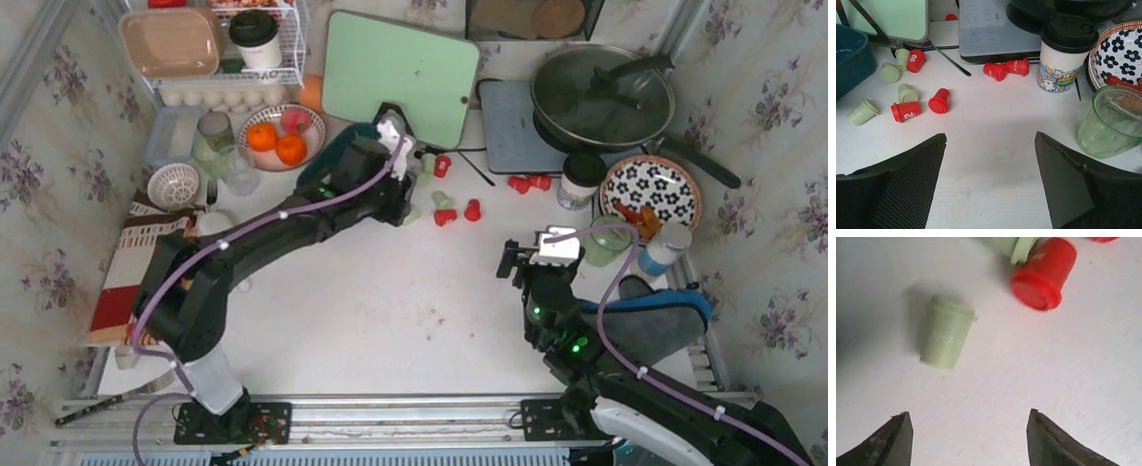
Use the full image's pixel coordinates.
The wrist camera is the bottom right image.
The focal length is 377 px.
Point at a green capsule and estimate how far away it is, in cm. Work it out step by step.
Pixel: (946, 332)
Edges: (936, 367), (955, 301)
Apparent size = √((955 - 936)² + (367 - 301)²) = 69 px
True size ≈ 4.3 cm
Depth = focal length × true size / apparent size = 377 × 4.3 / 69 = 23.5 cm
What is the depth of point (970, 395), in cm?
26.2
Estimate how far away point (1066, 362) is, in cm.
26.3
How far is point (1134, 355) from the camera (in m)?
0.264
